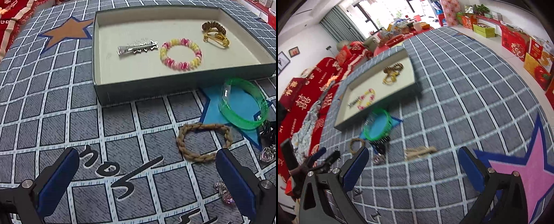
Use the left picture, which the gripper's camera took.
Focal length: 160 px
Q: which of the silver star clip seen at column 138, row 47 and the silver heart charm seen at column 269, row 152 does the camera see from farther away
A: silver star clip
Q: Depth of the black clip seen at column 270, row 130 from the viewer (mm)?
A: 145
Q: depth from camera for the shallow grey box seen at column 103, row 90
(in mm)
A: 167
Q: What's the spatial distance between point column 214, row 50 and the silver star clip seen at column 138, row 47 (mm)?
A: 131
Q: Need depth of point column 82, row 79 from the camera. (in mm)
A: 216
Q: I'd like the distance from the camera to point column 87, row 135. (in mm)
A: 169
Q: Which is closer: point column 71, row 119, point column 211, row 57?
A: point column 71, row 119
